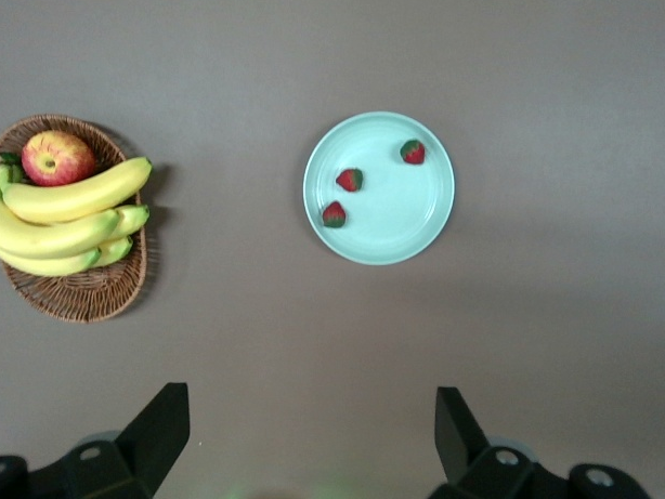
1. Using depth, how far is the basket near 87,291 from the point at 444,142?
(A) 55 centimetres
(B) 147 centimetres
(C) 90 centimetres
(A) 55 centimetres
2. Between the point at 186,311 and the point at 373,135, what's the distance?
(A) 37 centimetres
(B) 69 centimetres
(A) 37 centimetres
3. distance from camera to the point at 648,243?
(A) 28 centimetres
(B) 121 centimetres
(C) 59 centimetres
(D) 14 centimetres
(C) 59 centimetres
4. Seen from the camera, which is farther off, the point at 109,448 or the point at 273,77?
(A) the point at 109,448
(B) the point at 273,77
(B) the point at 273,77
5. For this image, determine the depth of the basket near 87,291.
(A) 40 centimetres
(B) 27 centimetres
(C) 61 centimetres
(C) 61 centimetres
